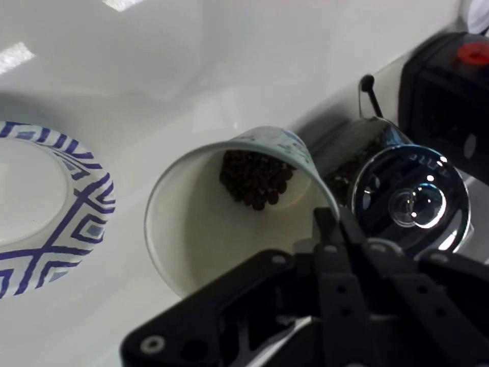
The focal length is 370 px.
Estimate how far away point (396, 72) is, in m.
0.484
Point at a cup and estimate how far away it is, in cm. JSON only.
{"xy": [207, 231], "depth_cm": 20.5}
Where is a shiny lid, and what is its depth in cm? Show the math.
Location: (410, 194)
Opposite edges: (358, 174), (468, 224)
Size in the image = sqrt((468 - 358)^2 + (224 - 174)^2) = 121 px
Physical size ≈ 12.1 cm
Distance from the camera = focal length * physical size / size in the image = 370 * 12.1 / 121 = 37.0 cm
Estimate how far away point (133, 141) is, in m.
0.323
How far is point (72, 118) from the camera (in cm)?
28.2
